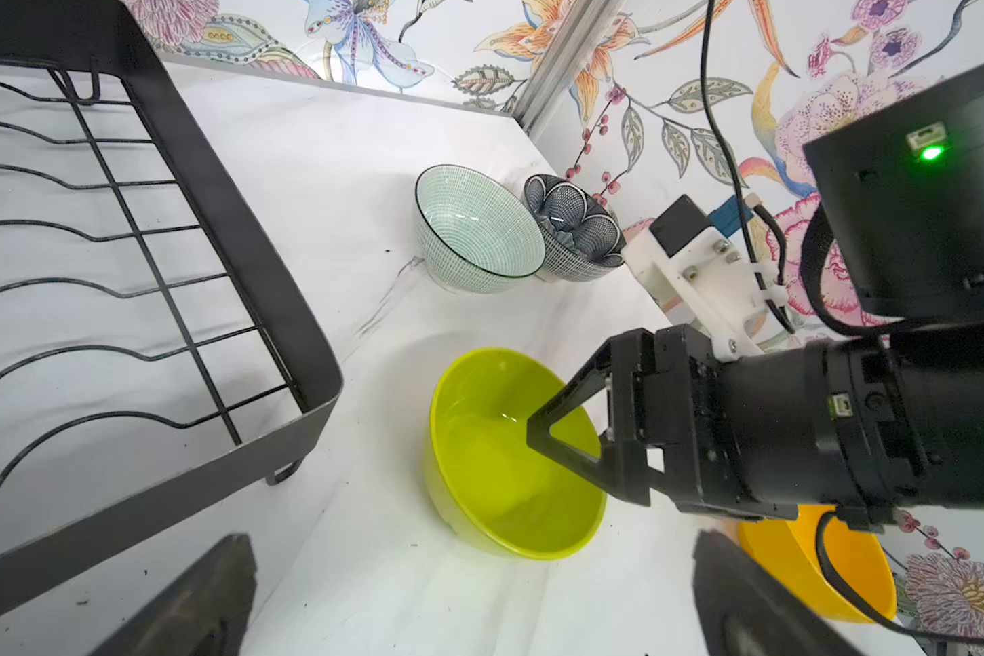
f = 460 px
Is the dish rack at (x=72, y=317) situated farther than 30 centimeters from the tips of the gripper's fingers, straight-line?
a: No
b: Yes
a
Judging by the picture, is the lime green bowl at (x=510, y=501) right of the gripper or left of it?
a: right
b: left
a
Up or down in the image: which way must the lime green bowl at (x=510, y=501) move to reach the patterned bowl at (x=479, y=235)?
a: up
b: down
a
In the photo, is the dish rack at (x=72, y=317) right or left of the patterned bowl at (x=479, y=235)?
a: right
b: left
b
With the dish rack at (x=72, y=317) as the destination, does the patterned bowl at (x=479, y=235) travel closer to the camera or farther from the camera?
a: closer
b: farther
a
